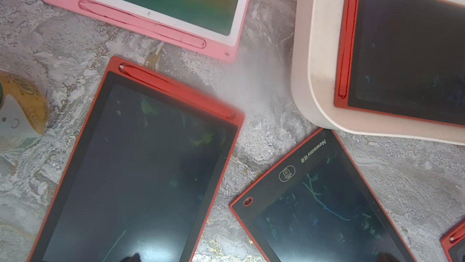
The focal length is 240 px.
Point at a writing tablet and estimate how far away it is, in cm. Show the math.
Pixel: (139, 184)
Edge pixels: (64, 171), (202, 226)
Span in the image = sqrt((202 - 64)^2 + (226 - 171)^2) = 149 px
Real span: about 14.2 cm
Depth = focal length * real span / span in the image = 240 * 14.2 / 149 = 22.9 cm
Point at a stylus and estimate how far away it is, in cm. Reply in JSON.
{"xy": [349, 31], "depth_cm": 28.1}
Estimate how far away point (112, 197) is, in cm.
24.2
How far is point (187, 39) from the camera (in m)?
0.253
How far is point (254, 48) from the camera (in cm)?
27.1
